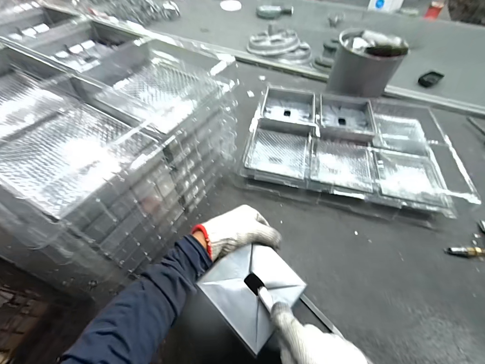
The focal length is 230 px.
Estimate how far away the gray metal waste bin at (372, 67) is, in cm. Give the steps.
Edges: (338, 36), (408, 53)
Actual size ≈ 20.5 cm
Apparent size = √((408 - 338)² + (53 - 36)²) = 72 px
Distance = focal length · actual size / apparent size = 230 · 20.5 / 72 = 65.5 cm
